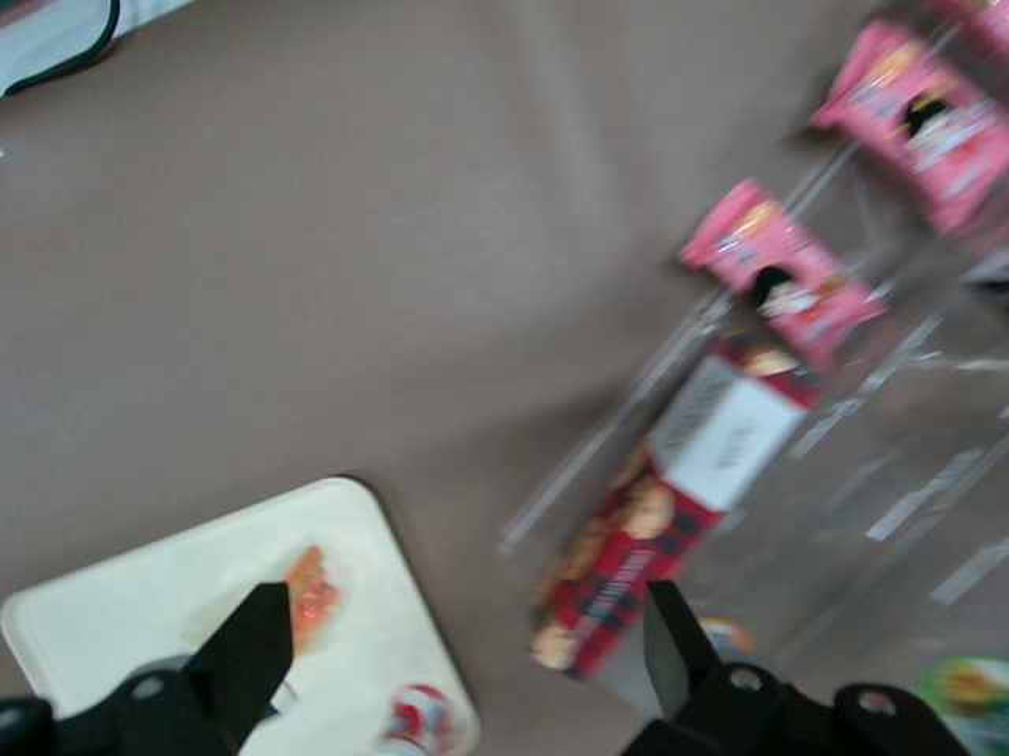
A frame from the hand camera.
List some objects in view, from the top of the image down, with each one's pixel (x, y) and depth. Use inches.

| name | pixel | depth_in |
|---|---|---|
| pink snack packet | [891, 95] | 13.6 |
| pink snack packet | [749, 241] | 14.5 |
| red cookie box | [741, 402] | 13.4 |
| clear plastic container | [874, 545] | 18.1 |
| white tray | [76, 637] | 21.6 |
| red and white can | [420, 723] | 18.9 |

